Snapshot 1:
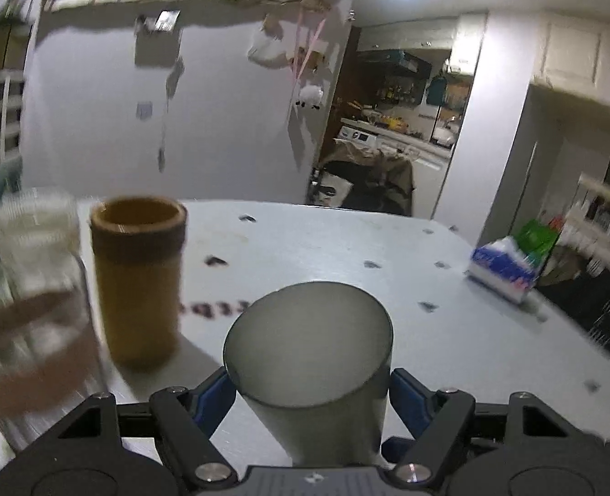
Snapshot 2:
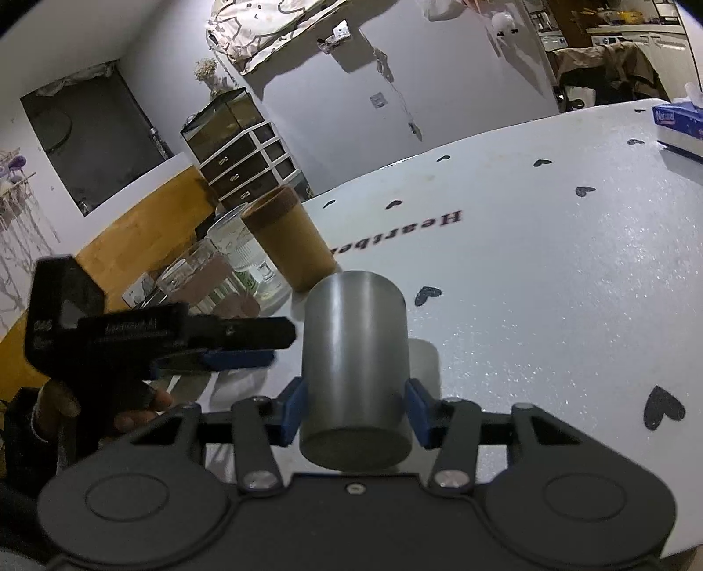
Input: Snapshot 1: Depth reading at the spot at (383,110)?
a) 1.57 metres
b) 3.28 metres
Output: b
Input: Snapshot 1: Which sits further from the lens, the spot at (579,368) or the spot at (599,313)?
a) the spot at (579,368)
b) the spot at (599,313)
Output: b
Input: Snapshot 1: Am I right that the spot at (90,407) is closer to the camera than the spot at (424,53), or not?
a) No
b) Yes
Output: b
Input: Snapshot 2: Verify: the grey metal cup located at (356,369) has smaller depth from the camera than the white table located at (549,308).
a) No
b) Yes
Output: b
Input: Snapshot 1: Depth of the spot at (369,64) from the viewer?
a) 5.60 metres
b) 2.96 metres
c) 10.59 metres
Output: b
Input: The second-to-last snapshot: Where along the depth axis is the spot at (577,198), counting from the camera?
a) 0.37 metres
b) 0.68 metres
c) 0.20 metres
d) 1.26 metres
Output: d
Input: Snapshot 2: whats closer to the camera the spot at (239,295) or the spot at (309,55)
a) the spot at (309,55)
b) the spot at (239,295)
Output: b
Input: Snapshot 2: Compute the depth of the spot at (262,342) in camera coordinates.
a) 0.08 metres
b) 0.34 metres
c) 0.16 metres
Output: c
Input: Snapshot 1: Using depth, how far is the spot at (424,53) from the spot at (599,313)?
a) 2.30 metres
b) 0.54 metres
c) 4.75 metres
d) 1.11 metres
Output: a
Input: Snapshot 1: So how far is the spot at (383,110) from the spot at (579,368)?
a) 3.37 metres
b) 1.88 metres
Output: a
